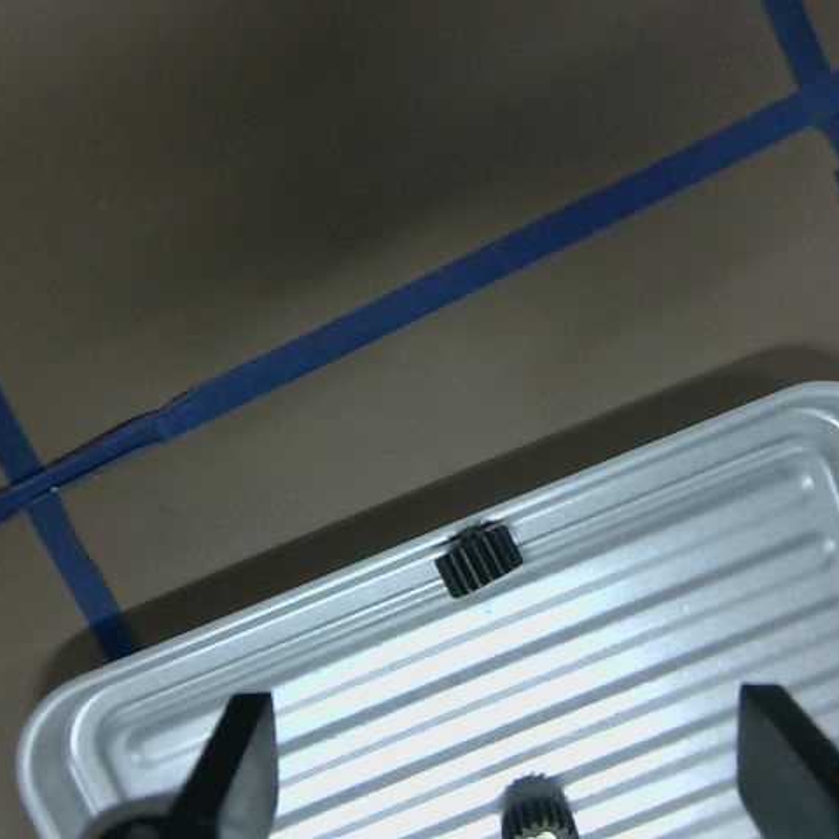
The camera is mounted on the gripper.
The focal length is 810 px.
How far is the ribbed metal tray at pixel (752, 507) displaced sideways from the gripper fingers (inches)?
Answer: right 2.9 inches
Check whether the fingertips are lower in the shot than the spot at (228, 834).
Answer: no
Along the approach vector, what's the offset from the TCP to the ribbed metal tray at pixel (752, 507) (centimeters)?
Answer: 6.6 centimeters
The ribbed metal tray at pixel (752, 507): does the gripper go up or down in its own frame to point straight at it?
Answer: up
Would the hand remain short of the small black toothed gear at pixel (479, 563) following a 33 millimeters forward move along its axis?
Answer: yes
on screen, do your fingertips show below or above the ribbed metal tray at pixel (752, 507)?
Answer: below
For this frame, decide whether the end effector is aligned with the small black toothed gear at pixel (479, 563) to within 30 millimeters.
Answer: yes
